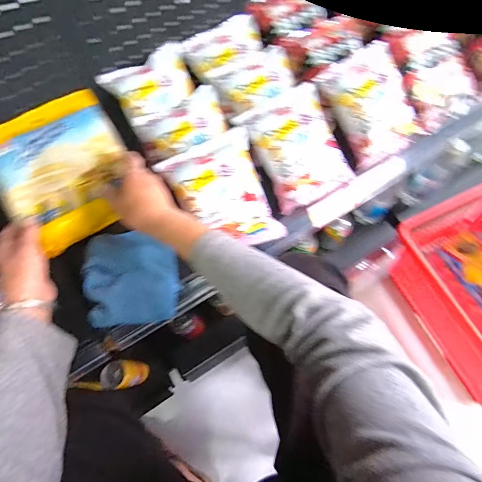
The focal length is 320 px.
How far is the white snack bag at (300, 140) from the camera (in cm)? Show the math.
Edges: (272, 98), (324, 197)
Physical span ~ 18.1 cm
Span in the image = sqrt((324 - 272)**2 + (197 - 98)**2) = 112 px
Distance from the camera = focal length * physical span / span in the image = 320 * 18.1 / 112 = 51.7 cm
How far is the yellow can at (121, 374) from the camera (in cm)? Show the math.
Edges: (99, 374), (149, 374)
Physical span ~ 10.8 cm
Span in the image = 149 - 99 = 50 px
Distance from the camera = focal length * physical span / span in the image = 320 * 10.8 / 50 = 69.1 cm
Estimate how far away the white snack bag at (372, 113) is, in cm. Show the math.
Edges: (349, 57), (396, 153)
Physical span ~ 18.4 cm
Span in the image = sqrt((396 - 349)**2 + (153 - 57)**2) = 107 px
Distance from the camera = focal length * physical span / span in the image = 320 * 18.4 / 107 = 55.0 cm
